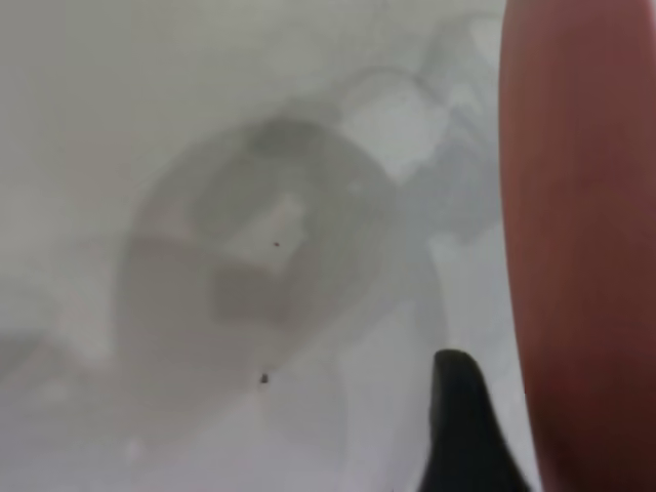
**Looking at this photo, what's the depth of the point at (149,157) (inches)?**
Around 11.4 inches.

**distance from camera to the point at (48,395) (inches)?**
9.9 inches, roughly.

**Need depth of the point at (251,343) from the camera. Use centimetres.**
It's roughly 29.9 centimetres from the lens.

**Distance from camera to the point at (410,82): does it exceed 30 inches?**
No

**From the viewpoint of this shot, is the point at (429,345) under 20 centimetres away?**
No

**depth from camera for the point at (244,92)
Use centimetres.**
32.3 centimetres from the camera.

